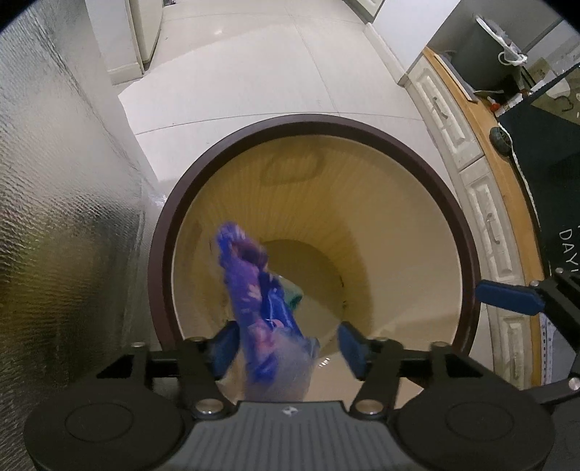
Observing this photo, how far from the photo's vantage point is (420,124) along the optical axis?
0.91 meters

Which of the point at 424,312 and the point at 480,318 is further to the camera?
the point at 480,318

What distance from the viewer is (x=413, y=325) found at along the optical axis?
247 mm

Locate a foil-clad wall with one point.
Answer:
(54,217)

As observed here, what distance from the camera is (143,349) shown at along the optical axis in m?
0.09

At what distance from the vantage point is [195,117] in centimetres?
72.6

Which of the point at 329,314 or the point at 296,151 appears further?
the point at 329,314

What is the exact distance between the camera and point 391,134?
0.86 metres

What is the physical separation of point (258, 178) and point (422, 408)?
8.79 inches

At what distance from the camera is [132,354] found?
82mm

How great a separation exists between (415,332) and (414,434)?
0.708 feet

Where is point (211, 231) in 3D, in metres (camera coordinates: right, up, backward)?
(-0.070, 0.029, -0.233)

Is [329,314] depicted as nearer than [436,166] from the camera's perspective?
Yes

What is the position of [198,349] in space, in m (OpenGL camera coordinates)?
(-0.036, -0.033, -0.098)

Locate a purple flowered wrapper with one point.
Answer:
(254,290)

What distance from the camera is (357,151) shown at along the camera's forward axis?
21.8 cm

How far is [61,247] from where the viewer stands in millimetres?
154

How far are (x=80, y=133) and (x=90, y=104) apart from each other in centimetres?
3.6

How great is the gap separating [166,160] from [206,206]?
619 mm
